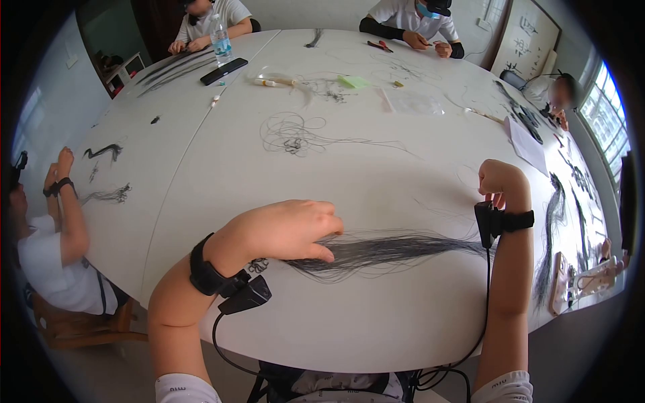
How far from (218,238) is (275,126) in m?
0.28

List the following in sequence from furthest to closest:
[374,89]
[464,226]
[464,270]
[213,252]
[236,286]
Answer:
[374,89] → [464,226] → [464,270] → [236,286] → [213,252]

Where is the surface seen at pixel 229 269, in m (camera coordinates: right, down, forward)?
(-0.092, 0.067, 0.181)

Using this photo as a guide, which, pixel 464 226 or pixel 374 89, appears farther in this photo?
pixel 374 89

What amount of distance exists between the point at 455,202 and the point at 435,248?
0.340ft

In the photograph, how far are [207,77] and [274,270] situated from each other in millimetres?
659

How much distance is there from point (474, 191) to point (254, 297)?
1.378 ft

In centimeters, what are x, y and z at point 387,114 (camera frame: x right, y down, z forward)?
(14.4, -19.5, 41.0)

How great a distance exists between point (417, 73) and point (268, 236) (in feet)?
2.33

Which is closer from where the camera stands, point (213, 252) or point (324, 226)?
point (213, 252)

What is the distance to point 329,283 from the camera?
267mm

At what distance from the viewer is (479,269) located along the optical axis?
0.25m

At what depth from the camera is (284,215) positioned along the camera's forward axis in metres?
0.20

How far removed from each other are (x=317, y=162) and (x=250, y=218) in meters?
0.19

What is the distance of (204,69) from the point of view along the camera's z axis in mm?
552

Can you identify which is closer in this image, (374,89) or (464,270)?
(464,270)

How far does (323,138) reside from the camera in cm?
37.5

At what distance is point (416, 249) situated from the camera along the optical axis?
285 mm

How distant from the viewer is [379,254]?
282mm

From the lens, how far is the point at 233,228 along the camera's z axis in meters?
0.19

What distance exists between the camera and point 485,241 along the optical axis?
24.1 cm

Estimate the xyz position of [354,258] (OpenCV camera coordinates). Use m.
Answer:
(0.046, 0.079, 0.279)

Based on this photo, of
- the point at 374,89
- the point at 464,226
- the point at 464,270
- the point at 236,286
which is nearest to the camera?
the point at 236,286
